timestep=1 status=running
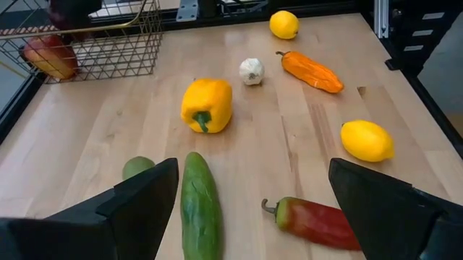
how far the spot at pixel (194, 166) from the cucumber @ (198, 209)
approx. 6.2 cm
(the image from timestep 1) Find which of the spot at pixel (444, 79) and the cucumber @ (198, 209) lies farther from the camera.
the spot at pixel (444, 79)
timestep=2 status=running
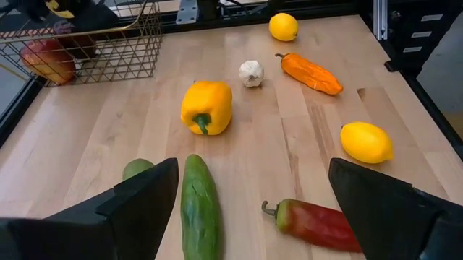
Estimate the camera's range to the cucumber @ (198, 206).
approx. 27.0 cm
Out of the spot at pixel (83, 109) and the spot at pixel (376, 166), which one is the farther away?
the spot at pixel (83, 109)
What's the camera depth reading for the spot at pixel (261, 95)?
approx. 42.3 cm
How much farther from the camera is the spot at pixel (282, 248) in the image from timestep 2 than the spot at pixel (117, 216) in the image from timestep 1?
20.9 cm
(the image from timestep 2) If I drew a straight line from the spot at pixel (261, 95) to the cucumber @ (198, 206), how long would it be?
approx. 23.4 cm
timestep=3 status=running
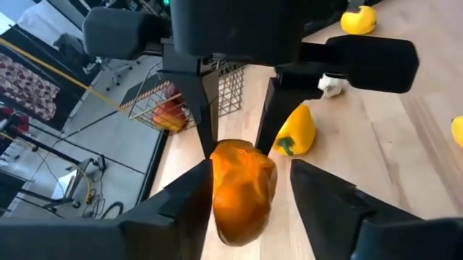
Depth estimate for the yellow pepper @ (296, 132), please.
approx. 35.1 cm
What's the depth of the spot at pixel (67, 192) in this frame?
approx. 258.7 cm
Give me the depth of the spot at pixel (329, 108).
approx. 41.3 cm
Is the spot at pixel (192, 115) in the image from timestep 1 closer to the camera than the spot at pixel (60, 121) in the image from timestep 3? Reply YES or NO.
YES
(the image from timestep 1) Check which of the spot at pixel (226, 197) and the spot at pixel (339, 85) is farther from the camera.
the spot at pixel (339, 85)
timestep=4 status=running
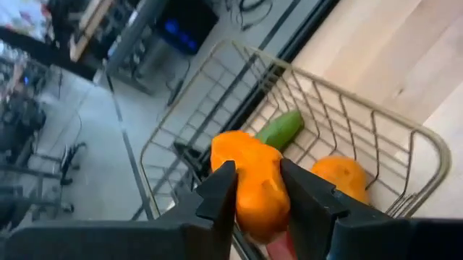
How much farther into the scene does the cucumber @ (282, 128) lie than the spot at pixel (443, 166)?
approx. 9.7 cm
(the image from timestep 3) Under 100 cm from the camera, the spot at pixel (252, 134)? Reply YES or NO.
YES
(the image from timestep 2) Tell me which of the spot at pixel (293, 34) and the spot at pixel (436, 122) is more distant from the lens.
the spot at pixel (293, 34)
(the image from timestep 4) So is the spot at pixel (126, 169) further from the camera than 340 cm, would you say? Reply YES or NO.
NO
